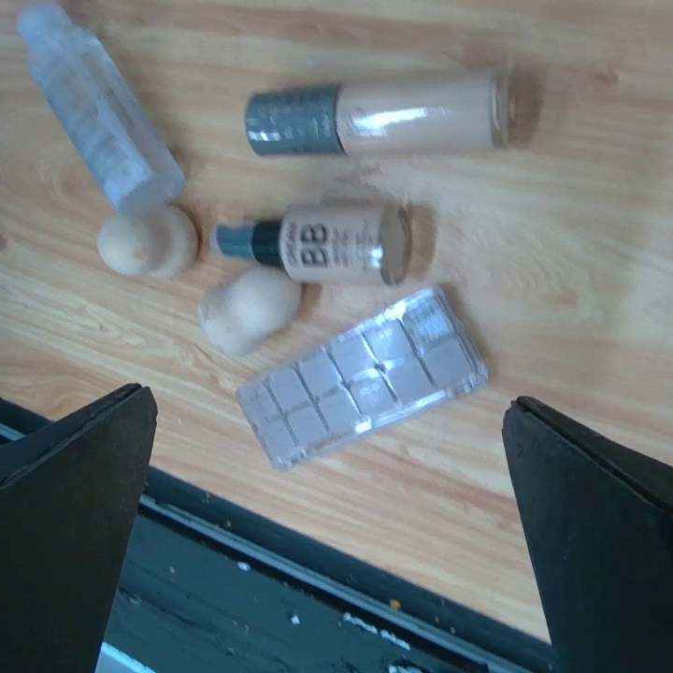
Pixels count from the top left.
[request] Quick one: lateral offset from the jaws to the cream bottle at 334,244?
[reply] 3mm right
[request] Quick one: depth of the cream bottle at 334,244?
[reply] 264mm
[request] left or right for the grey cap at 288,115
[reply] Left
